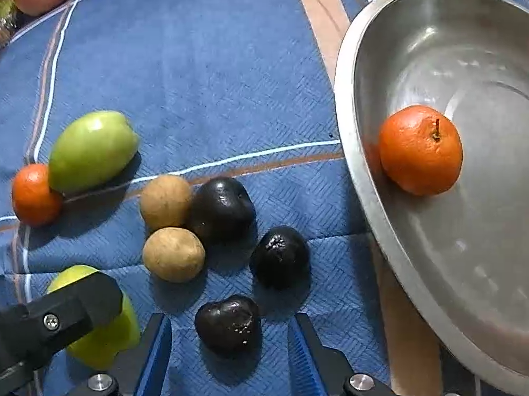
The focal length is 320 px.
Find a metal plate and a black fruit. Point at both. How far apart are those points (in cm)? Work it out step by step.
Metal plate: pixel (477, 277), depth ≈ 11.6 cm
Black fruit: pixel (279, 260), depth ≈ 12.3 cm
Gap in the image plane ≈ 9.8 cm
Depth gap = 12.3 - 11.6 = 0.7 cm
Total distance = sqrt(gap in the image plane^2 + depth gap^2) = sqrt(9.8^2 + 0.7^2) = 9.8 cm
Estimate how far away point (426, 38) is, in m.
0.135
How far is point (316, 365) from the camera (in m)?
0.084
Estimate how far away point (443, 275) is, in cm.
11.9
